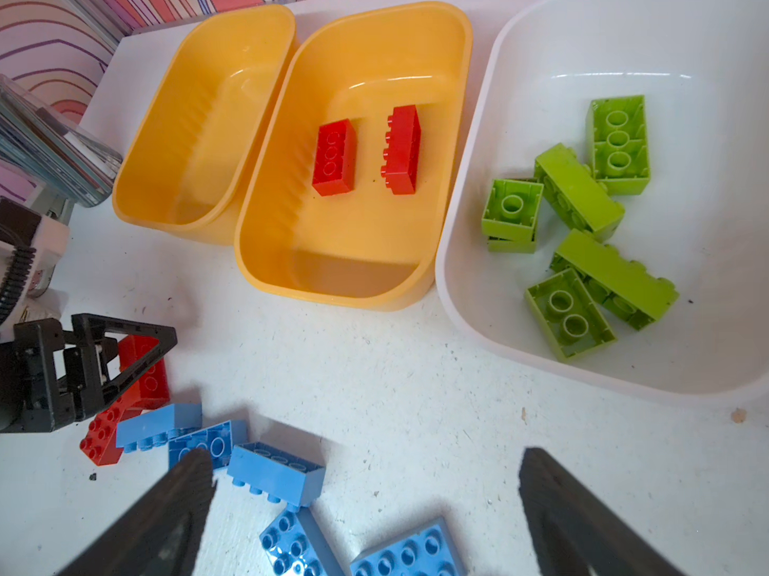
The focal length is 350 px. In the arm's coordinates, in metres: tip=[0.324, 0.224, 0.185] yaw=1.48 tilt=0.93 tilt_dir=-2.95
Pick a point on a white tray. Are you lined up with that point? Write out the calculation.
White tray: at (477, 334)
Where the gripper would land, going straight down: (448, 443)
Error right in the picture ≈ 0.030 m
Error up in the picture ≈ 0.053 m
Picture right, in the arm's axes = (cos(yaw), sin(yaw)) = (cos(1.48), sin(1.48)) = (0.091, 0.996)
Picture up, in the arm's axes = (-sin(yaw), cos(yaw)) = (-0.996, 0.091)
Move = error right * picture right + error up * picture up = 0.030 * (0.091, 0.996) + 0.053 * (-0.996, 0.091) = (-0.050, 0.035) m
Goal = tip + move = (0.324, 0.224) + (-0.050, 0.035) = (0.274, 0.259) m
Length of the move = sqrt((-0.050)^2 + 0.035^2) = 0.061 m
Lined up (within 0.02 m)? 0.061 >= 0.02, so no
